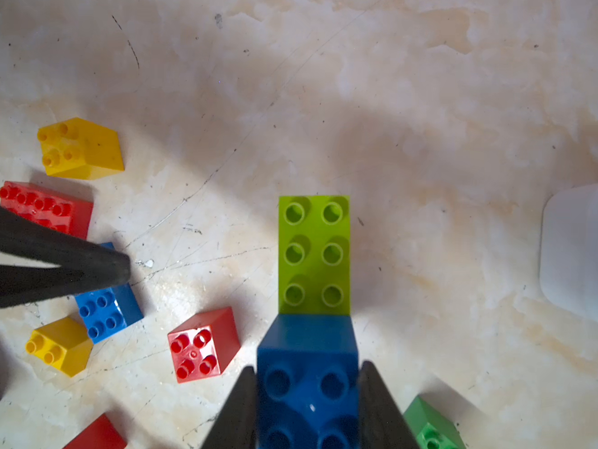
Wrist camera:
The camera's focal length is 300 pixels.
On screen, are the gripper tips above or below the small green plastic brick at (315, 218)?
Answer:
below
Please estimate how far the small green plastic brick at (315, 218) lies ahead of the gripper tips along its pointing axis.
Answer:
5.4 cm
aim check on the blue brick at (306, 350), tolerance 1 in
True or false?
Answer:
true
